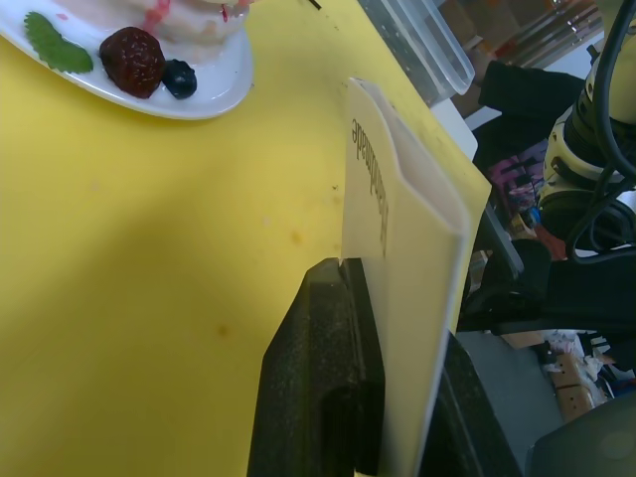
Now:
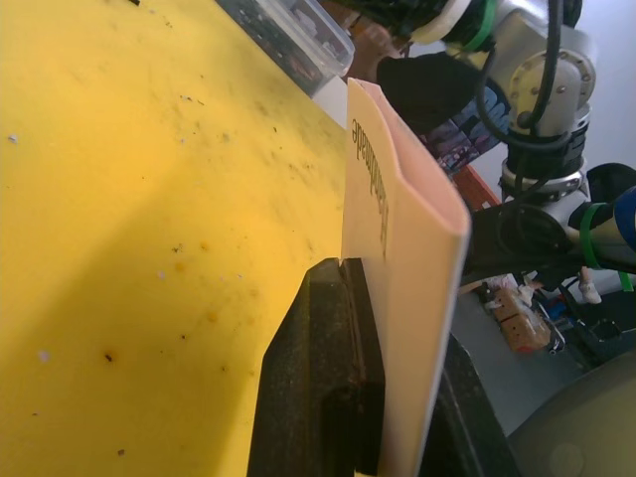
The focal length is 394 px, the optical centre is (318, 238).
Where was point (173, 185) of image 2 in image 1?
[331, 146]
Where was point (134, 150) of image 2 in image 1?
[310, 114]
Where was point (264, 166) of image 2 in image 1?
hidden
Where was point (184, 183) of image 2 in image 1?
[338, 147]
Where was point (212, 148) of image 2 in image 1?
hidden
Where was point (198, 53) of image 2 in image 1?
[352, 54]
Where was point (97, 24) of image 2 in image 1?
[293, 19]
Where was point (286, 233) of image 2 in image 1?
hidden
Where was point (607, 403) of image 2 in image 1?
out of view
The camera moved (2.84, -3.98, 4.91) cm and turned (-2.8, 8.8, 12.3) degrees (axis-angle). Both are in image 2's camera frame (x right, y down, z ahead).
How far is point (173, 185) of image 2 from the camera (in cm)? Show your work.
Match in image 1: (331, 146)
Lens distortion: small
Without the rotation = (331, 146) rotated by (2.8, -8.8, -12.3) degrees = (248, 130)
Parallax in x = 248 - 173 = 75 px
Pixels from centre = 248 - 318 = -70 px
Depth = (focal length * move right - pixels from centre * move ahead) / parallax = (394 * 2.84 - (-70) * 4.91) / 75 = (1118.96 - (-343.7)) / 75 = 1462.66 / 75 = 19.5 cm
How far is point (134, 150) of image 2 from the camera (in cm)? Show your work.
Match in image 1: (310, 114)
Lens distortion: small
Without the rotation = (310, 114) rotated by (2.8, -8.8, -12.3) degrees = (219, 101)
Parallax in x = 219 - 134 = 85 px
Pixels from centre = 219 - 318 = -99 px
Depth = (focal length * move right - pixels from centre * move ahead) / parallax = (394 * 2.84 - (-99) * 4.91) / 85 = (1118.96 - (-486.09)) / 85 = 1605.05 / 85 = 18.9 cm
